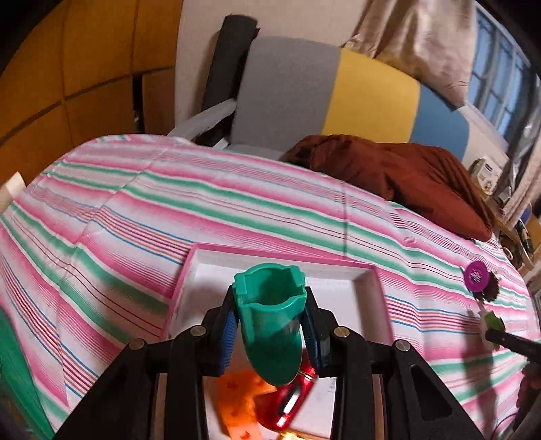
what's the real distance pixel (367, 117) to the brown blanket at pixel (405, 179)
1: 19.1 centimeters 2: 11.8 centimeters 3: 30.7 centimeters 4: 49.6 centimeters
4
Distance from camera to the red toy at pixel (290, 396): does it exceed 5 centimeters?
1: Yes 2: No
1
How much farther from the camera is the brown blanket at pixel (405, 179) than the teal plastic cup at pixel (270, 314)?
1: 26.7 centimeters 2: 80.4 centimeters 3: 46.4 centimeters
1
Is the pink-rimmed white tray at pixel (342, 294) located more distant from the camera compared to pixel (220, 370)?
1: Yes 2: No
1
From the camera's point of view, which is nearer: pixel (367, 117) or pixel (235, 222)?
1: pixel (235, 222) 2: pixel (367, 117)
1
